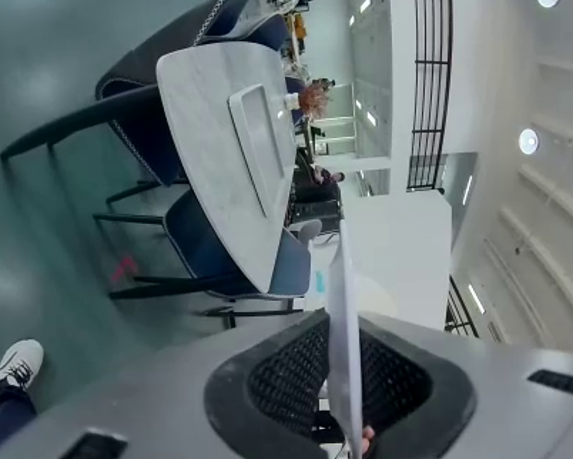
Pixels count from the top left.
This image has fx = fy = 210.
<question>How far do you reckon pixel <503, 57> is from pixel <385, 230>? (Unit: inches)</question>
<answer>~174.7 inches</answer>
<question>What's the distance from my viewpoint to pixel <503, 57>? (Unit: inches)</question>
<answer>~81.6 inches</answer>
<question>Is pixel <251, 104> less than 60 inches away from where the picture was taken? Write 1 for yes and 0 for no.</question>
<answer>1</answer>
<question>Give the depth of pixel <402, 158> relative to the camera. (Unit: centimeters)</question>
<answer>~414.0 centimeters</answer>
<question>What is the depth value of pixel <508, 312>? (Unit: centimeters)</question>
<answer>~395.1 centimeters</answer>
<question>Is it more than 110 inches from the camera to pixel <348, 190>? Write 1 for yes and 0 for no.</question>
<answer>1</answer>
